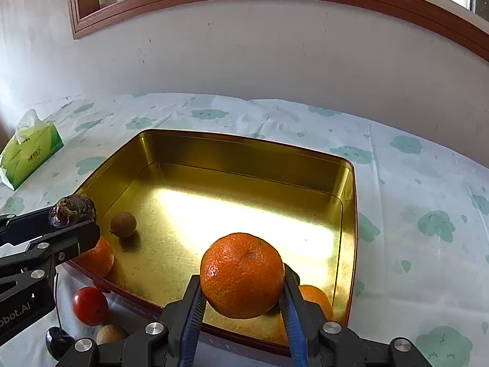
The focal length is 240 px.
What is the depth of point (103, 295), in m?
0.155
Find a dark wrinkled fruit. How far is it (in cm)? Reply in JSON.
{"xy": [73, 209], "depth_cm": 13.3}
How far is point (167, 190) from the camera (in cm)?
25.8
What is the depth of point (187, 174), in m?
0.274
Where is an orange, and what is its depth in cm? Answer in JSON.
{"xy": [242, 271], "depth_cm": 10.0}
